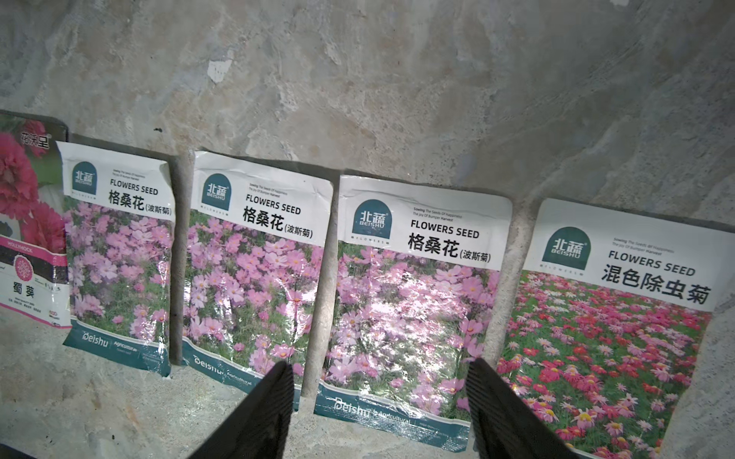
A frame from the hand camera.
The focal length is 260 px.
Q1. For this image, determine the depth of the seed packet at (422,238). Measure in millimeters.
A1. 174 millimeters

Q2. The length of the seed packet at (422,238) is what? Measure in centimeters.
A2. 17.6 centimeters

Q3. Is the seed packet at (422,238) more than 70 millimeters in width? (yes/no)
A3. yes

